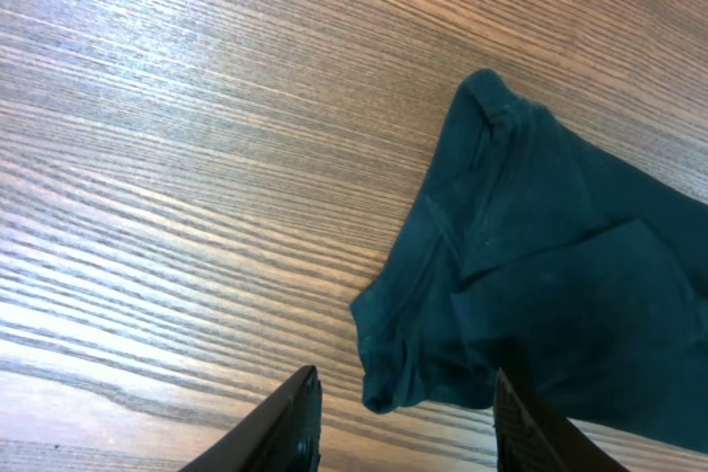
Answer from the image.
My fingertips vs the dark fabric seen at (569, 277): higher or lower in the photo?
Lower
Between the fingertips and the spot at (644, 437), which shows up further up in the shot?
The fingertips
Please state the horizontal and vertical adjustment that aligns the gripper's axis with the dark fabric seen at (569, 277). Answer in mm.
95 mm right / 62 mm down
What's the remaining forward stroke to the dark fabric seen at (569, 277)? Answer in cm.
Approx. 14.7 cm
